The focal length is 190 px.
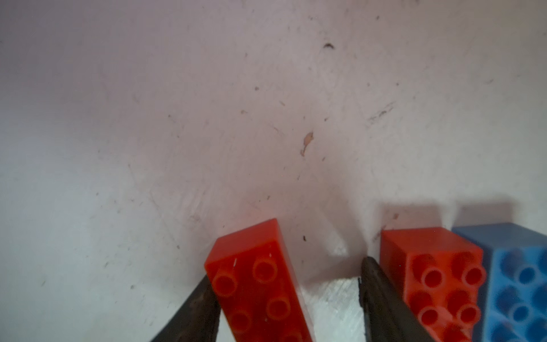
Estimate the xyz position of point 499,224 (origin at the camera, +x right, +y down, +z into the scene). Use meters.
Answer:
(0.112, 0.026, 0.095)

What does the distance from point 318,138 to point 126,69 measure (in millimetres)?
88

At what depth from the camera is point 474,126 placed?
88 millimetres

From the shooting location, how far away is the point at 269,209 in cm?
9.3

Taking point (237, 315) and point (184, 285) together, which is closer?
point (237, 315)

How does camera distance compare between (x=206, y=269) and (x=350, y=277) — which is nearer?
(x=206, y=269)

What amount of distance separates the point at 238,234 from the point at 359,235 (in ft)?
0.195

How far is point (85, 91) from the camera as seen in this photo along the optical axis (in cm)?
8.3

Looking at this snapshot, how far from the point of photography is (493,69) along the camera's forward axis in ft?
0.278

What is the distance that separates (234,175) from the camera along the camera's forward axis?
9.0cm

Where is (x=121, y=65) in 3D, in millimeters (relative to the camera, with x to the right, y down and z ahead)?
(-65, -41, 81)

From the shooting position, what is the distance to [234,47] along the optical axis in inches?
3.19

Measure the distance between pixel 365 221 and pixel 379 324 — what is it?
0.126ft

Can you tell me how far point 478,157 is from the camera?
0.298ft

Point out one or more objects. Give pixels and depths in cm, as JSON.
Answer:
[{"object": "table", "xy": [177, 118], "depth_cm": 8.5}, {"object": "red brick", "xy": [257, 290], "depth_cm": 7.4}]

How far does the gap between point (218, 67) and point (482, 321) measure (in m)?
0.158

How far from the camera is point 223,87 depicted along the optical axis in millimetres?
83
